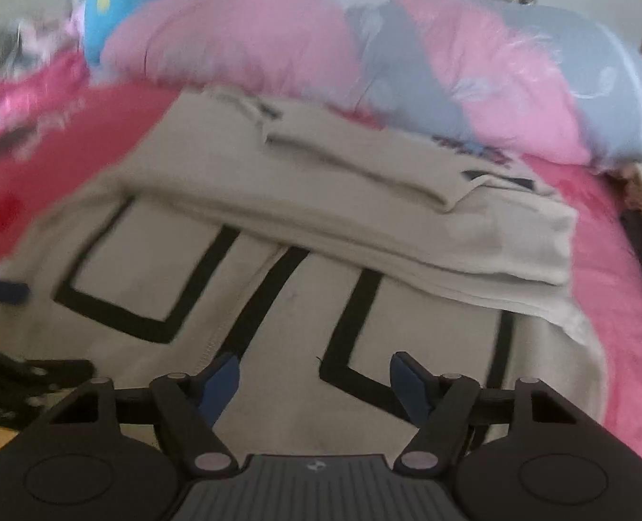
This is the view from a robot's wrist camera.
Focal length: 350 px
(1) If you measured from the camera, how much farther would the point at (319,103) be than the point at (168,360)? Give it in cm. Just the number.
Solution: 26.6
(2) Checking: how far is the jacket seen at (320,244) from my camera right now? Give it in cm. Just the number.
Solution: 25.4
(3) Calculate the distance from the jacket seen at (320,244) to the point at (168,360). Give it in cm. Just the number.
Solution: 13.1
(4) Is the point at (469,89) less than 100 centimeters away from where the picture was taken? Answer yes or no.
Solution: Yes
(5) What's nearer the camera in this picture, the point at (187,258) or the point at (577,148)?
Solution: point at (187,258)
